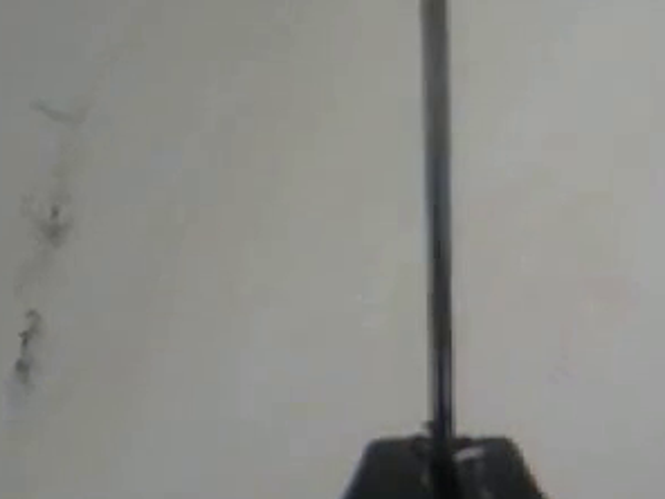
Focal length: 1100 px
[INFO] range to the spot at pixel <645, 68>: 9 inches
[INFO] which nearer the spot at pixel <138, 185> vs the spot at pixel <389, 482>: The spot at pixel <389, 482>
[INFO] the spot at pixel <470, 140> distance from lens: 9 inches
